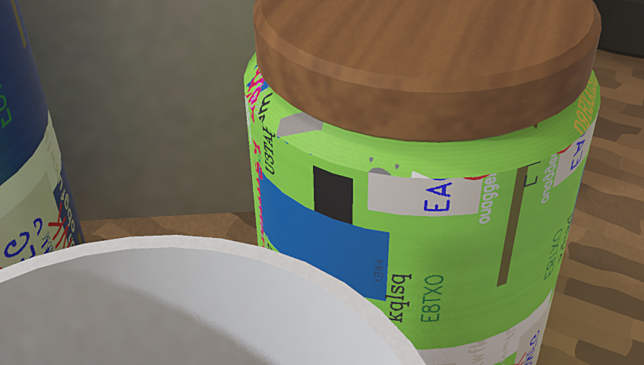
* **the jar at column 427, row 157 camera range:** 15 cm
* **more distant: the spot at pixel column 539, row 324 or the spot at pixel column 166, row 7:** The spot at pixel column 166, row 7
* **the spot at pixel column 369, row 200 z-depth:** 16 cm
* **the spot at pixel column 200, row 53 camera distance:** 25 cm
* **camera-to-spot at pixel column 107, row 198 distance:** 29 cm
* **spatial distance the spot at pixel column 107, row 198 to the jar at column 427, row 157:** 17 cm
